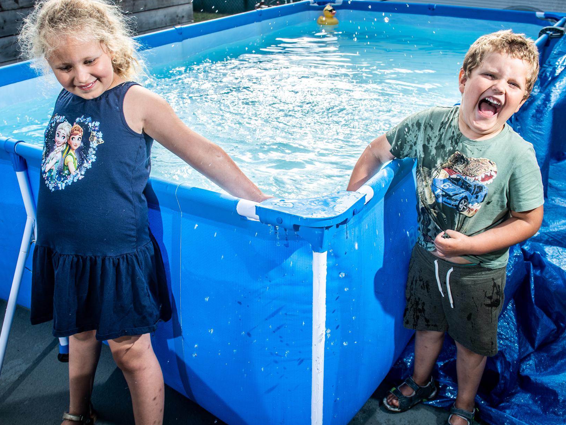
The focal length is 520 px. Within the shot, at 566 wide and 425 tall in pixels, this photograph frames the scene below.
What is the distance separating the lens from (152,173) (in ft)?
10.5

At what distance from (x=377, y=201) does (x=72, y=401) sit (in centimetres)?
133

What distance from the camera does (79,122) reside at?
5.05 ft

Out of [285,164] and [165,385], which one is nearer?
[165,385]

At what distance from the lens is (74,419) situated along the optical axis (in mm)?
1911

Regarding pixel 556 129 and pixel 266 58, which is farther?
pixel 266 58

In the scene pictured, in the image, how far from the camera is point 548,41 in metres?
4.38

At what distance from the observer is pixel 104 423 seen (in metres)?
2.01

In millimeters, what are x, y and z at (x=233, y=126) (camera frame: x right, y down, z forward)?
(-369, -640, 3883)

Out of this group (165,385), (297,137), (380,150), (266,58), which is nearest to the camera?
(380,150)

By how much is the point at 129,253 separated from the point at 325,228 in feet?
2.03

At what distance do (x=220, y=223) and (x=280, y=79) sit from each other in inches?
146

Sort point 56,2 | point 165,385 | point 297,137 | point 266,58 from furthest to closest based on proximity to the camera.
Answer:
point 266,58, point 297,137, point 165,385, point 56,2

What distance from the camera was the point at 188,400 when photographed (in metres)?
2.14

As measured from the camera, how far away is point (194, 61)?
5.73m

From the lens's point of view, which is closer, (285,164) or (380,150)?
(380,150)

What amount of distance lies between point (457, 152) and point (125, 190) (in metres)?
1.03

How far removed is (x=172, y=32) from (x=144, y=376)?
15.0ft

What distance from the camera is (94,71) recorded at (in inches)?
58.8

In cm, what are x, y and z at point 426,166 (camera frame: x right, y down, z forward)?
(48, -15, 176)

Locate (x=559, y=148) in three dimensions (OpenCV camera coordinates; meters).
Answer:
(2.00, -0.46, 3.82)

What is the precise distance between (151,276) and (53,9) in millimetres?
843

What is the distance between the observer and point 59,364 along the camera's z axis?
91.7 inches
